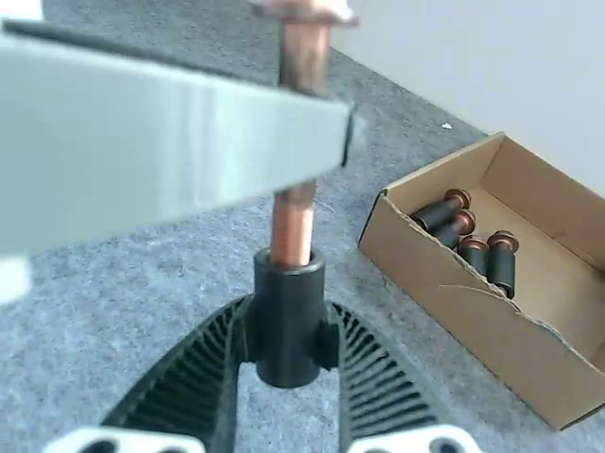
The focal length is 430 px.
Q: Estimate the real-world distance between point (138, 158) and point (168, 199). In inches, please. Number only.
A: 0.3
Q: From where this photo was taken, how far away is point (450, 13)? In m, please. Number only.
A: 0.426
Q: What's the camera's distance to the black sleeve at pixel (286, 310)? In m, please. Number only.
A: 0.109
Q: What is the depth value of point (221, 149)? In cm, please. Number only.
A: 6.5
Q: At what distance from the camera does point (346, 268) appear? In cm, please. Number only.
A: 27.3
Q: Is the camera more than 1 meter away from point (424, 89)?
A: no
